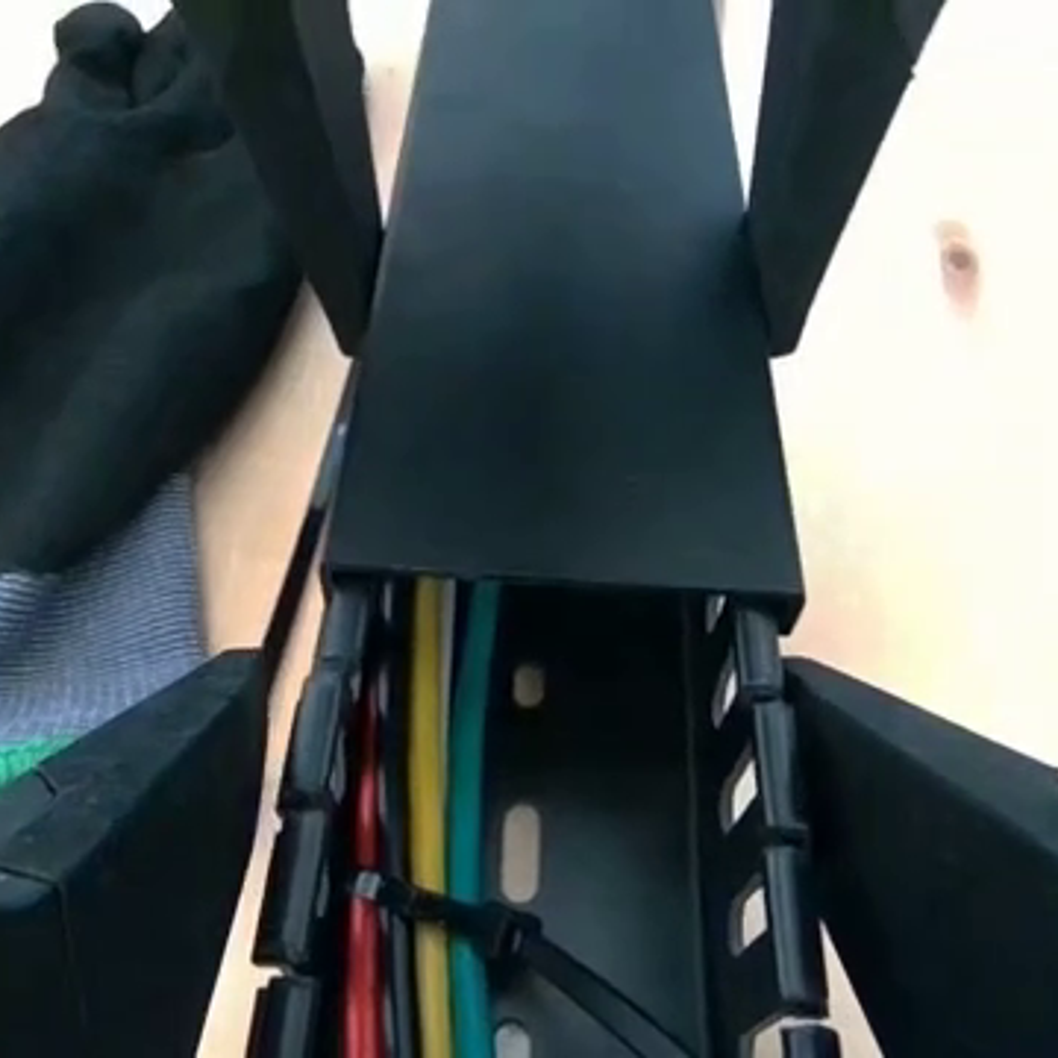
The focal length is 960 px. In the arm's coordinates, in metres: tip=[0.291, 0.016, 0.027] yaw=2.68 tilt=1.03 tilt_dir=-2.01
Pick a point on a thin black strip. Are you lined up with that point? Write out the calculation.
Thin black strip: at (477, 941)
Where the gripper would land if lowered straight down: (525, 772)
Error right in the image ~ -0.008 m
Error up in the image ~ -0.023 m
Image right, in the arm's axes = (cos(yaw), sin(yaw)) = (cos(2.68), sin(2.68)) = (-0.895, 0.445)
Image up, in the arm's axes = (-sin(yaw), cos(yaw)) = (-0.445, -0.895)
Move = error right * image right + error up * image up = -0.008 * (-0.895, 0.445) + (-0.023) * (-0.445, -0.895) = (0.017, 0.017) m
New position = tip + move = (0.291, 0.016) + (0.017, 0.017) = (0.308, 0.033) m
Length of the move = sqrt(0.017**2 + 0.017**2) = 0.024 m
Lined up (within 0.02 m)? 0.024 >= 0.02, so no
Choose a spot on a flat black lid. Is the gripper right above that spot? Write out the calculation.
Flat black lid: at (565, 324)
Where the gripper would land if lowered straight down: (525, 772)
Error right in the image ~ 0.006 m
Error up in the image ~ 0.041 m
Image right, in the arm's axes = (cos(yaw), sin(yaw)) = (cos(2.68), sin(2.68)) = (-0.895, 0.445)
Image up, in the arm's axes = (-sin(yaw), cos(yaw)) = (-0.445, -0.895)
Move = error right * image right + error up * image up = 0.006 * (-0.895, 0.445) + 0.041 * (-0.445, -0.895) = (-0.024, -0.034) m
New position = tip + move = (0.291, 0.016) + (-0.024, -0.034) = (0.267, -0.018) m
Length of the move = sqrt((-0.024)**2 + (-0.034)**2) = 0.042 m
Lined up (within 0.02 m)? 0.042 >= 0.02, so no
